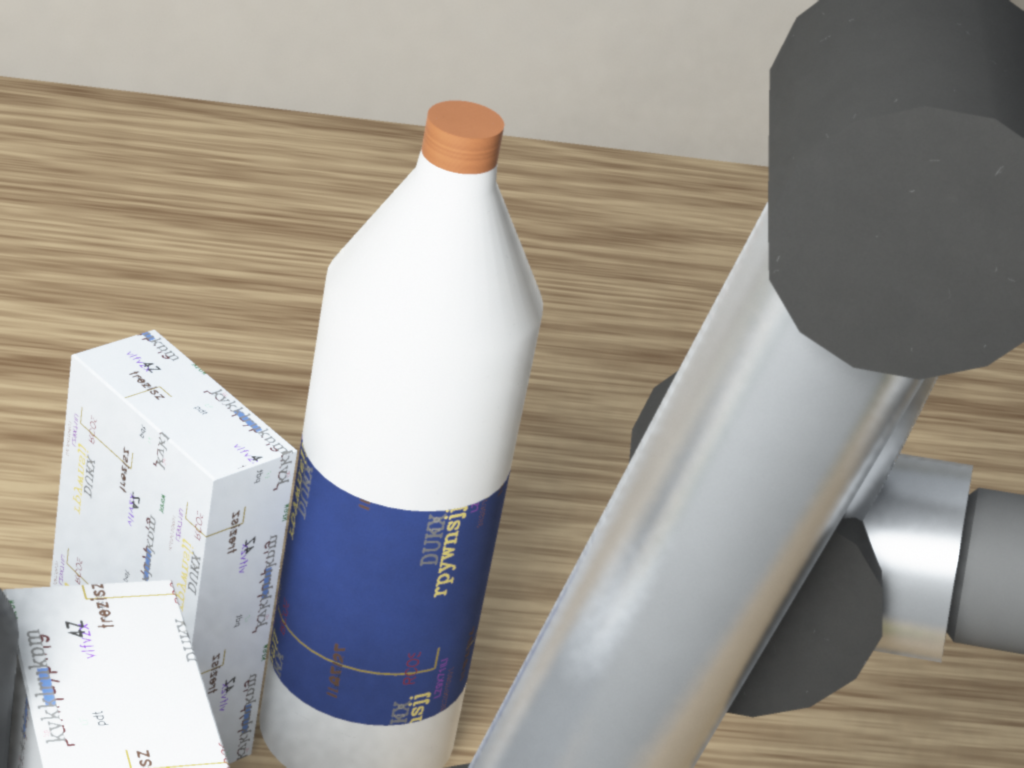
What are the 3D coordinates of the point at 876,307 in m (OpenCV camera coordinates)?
(0.103, -0.022, 0.760)

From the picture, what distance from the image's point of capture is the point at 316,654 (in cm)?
113.3

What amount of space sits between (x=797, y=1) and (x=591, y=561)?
2.799ft

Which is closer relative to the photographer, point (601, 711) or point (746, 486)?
point (746, 486)

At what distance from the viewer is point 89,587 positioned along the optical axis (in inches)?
36.43

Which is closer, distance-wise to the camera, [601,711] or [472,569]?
[601,711]

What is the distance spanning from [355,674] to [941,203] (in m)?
0.464

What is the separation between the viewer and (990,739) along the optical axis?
1.271 metres

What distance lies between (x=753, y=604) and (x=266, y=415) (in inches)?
23.19

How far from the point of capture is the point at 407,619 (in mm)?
1114

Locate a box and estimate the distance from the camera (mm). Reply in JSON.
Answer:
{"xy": [177, 508], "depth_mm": 1085}

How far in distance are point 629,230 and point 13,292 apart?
382 millimetres

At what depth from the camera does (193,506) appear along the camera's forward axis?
107.6cm

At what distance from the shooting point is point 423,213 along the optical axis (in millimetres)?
1037

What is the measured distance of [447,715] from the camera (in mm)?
1167

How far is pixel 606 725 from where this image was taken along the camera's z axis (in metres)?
0.871

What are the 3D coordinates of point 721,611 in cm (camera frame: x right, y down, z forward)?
(6.6, 7.1, 84.1)

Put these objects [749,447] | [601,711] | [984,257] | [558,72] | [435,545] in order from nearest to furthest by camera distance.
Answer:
1. [984,257]
2. [749,447]
3. [601,711]
4. [435,545]
5. [558,72]
